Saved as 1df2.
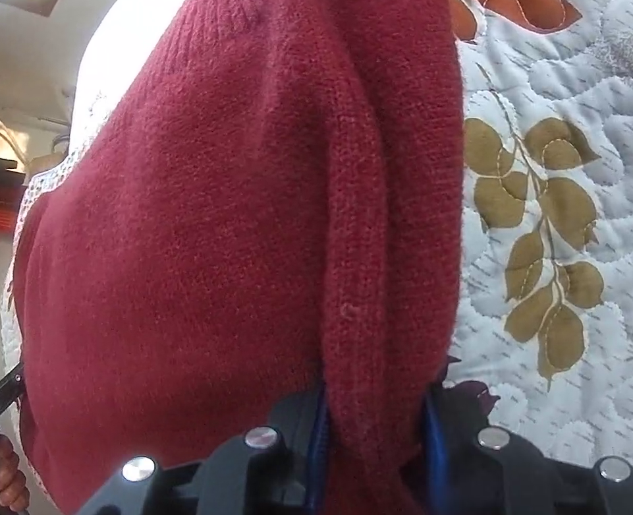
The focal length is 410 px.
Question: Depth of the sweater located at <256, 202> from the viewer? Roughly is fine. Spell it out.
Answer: eleven centimetres

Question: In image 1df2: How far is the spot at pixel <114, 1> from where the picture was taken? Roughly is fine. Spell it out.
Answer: one hundred fifty-nine centimetres

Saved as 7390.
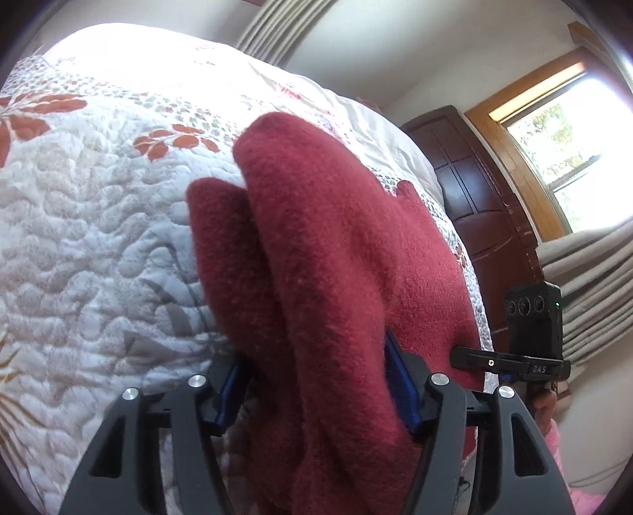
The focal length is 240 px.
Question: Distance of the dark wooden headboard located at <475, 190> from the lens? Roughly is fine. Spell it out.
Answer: ninety-eight centimetres

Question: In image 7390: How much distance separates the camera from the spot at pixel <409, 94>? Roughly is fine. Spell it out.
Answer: one hundred forty-six centimetres

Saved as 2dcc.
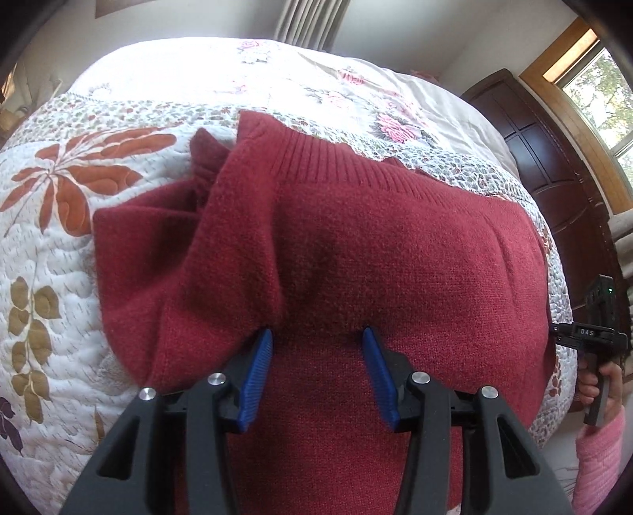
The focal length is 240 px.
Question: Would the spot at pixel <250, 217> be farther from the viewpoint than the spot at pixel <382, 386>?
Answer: yep

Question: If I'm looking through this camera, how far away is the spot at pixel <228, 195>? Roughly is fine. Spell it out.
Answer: ten centimetres

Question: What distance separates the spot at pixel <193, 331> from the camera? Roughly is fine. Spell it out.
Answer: nine centimetres

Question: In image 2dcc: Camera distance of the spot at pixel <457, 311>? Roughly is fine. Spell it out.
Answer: twelve centimetres

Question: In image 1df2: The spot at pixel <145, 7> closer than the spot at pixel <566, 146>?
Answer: nope

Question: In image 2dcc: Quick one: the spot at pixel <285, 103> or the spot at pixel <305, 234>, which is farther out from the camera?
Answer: the spot at pixel <285, 103>

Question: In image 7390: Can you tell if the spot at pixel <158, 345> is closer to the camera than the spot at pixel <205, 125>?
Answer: yep

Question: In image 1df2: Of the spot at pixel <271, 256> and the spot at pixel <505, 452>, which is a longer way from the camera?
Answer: the spot at pixel <271, 256>

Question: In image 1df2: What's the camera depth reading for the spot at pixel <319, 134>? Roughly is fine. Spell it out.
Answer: ten centimetres

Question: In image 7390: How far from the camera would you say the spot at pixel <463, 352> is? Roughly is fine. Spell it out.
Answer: seventeen centimetres

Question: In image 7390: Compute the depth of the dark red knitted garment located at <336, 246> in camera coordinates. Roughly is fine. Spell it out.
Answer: nine centimetres

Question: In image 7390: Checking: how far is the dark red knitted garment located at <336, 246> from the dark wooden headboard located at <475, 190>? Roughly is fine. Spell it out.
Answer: one hundred twenty-five centimetres

